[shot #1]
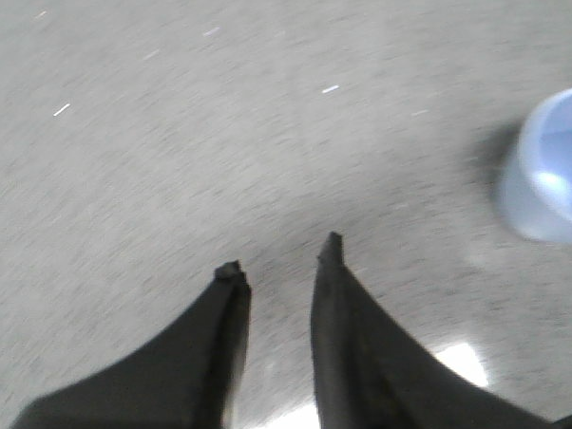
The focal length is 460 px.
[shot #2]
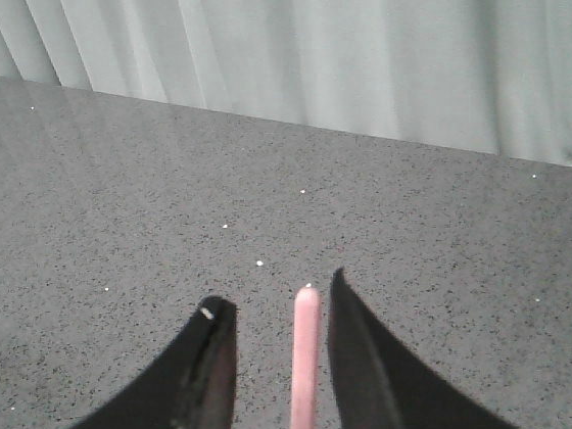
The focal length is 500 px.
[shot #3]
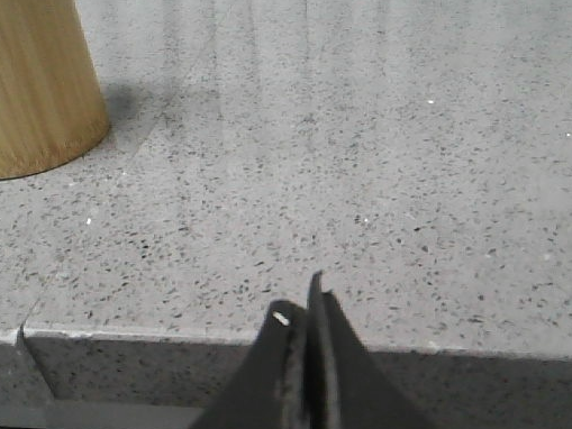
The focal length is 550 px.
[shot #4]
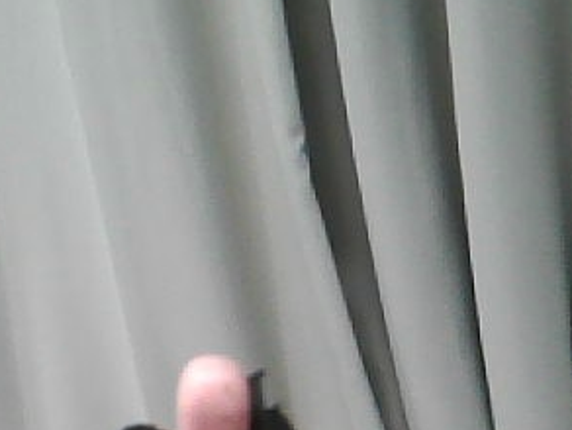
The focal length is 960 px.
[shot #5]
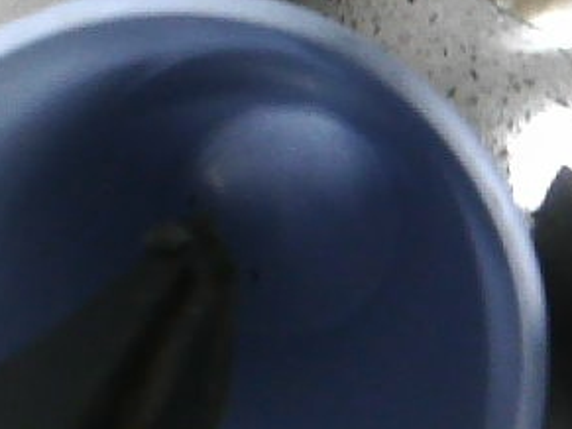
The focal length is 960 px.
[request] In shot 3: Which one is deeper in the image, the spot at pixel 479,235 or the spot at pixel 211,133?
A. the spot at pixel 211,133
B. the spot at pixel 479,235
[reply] A
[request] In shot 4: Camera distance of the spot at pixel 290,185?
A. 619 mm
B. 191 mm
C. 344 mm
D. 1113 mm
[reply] A
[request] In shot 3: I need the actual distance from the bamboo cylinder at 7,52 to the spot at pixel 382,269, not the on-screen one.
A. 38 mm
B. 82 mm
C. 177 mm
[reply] C
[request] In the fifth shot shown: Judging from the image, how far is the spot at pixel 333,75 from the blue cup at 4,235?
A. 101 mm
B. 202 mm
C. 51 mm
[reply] C
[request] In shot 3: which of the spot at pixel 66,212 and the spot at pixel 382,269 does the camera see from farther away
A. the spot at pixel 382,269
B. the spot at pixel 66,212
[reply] B
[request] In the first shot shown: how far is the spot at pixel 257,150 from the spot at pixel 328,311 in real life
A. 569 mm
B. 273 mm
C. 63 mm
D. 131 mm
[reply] B
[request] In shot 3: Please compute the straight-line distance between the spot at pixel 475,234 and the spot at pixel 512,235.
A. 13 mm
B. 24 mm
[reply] A
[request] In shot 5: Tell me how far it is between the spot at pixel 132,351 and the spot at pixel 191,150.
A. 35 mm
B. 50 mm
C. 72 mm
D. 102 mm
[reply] D
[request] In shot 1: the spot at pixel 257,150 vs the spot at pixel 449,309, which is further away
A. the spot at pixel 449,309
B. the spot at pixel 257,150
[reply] B
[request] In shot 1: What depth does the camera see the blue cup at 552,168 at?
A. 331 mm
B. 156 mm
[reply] A
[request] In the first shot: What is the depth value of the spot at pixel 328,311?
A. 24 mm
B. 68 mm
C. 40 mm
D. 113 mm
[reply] D
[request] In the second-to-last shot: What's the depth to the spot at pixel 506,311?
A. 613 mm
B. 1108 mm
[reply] A
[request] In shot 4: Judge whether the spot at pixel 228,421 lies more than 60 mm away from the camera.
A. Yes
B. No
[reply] A
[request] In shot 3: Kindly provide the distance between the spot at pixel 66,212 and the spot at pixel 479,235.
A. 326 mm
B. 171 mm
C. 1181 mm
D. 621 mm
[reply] B
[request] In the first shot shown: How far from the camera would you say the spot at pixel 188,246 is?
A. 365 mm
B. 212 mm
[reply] A
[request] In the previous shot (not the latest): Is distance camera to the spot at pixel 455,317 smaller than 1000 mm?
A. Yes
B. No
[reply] A
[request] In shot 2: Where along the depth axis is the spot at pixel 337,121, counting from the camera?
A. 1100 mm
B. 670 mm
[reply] B
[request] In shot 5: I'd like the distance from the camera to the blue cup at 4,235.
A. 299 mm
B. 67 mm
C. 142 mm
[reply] C
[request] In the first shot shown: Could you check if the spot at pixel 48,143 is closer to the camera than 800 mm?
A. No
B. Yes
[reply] B
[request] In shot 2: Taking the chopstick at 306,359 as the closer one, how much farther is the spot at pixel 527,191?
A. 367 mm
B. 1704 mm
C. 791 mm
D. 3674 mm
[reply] A
